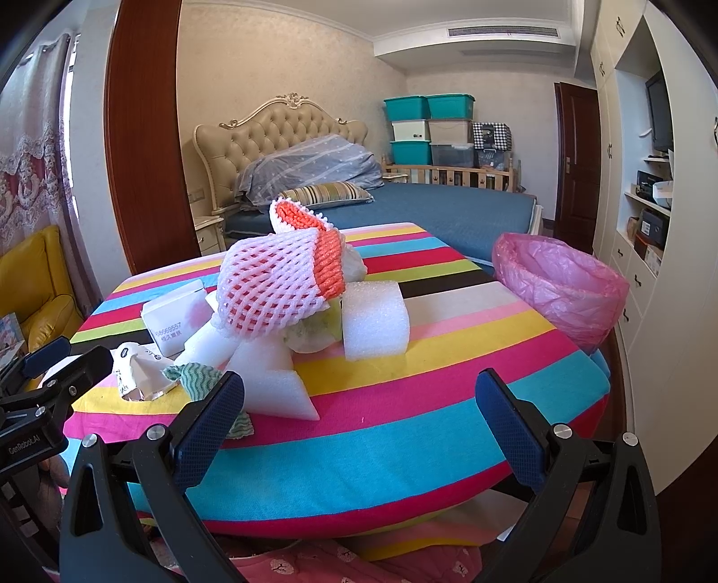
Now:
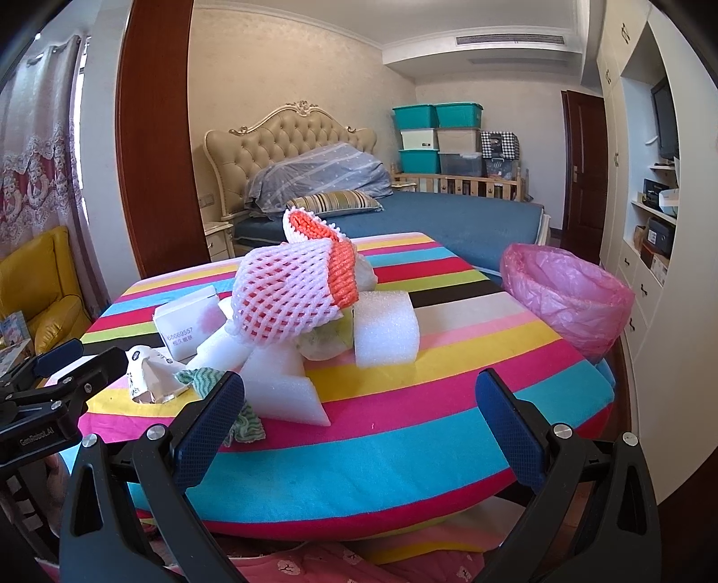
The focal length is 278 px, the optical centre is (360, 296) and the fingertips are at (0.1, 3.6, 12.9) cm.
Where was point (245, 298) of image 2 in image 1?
[230, 290]
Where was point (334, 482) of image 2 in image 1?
[324, 480]
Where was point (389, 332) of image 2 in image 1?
[378, 323]
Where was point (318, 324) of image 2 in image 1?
[304, 315]
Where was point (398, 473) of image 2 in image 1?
[389, 469]
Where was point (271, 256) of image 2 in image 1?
[256, 247]
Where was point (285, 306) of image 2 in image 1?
[270, 297]
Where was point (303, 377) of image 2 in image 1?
[291, 371]
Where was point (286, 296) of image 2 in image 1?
[271, 288]
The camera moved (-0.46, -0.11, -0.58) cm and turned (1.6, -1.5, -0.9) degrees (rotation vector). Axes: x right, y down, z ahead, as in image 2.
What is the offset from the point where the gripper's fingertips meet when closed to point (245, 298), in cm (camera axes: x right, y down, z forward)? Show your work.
In image 1: (230, 290)
Lens distortion: small
With the camera's turn undone = (230, 290) rotated by (-1.6, 1.5, 0.9) degrees = (239, 296)
Shift in x = 239 - 245 = -6 px, too small to triangulate
Estimated depth: about 20.2 cm
Right of the camera: about -8.9 cm
Down from the camera: about 0.1 cm
From the fingertips = (right, down, depth) - fingertips = (-8.9, 0.1, 20.2) - (0.1, 3.6, 12.9) = (-9.0, -3.5, 7.3) cm
Would the fingertips close on that exact spot? no
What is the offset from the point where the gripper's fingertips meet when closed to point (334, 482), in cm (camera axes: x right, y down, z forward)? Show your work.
In image 1: (324, 480)
Lens distortion: too large to triangulate
Estimated depth: about 16.4 cm
Right of the camera: about -1.8 cm
Down from the camera: about 13.2 cm
From the fingertips = (right, down, depth) - fingertips = (-1.8, 13.2, 16.4) - (0.1, 3.6, 12.9) = (-1.9, 9.6, 3.5) cm
Would the fingertips close on that exact spot? no
